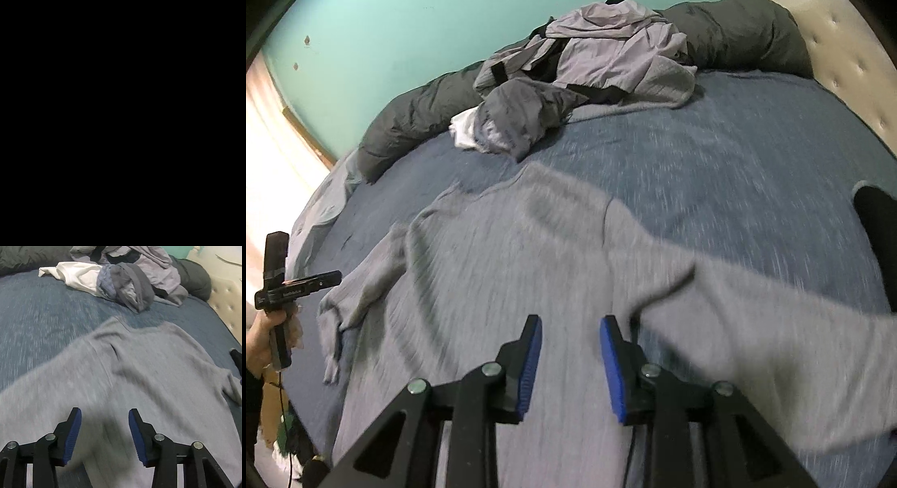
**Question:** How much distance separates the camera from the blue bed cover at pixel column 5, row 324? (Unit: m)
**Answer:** 0.227m

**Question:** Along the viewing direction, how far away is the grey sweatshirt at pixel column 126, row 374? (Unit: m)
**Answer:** 0.252m

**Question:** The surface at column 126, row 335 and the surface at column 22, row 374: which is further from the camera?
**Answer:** the surface at column 126, row 335

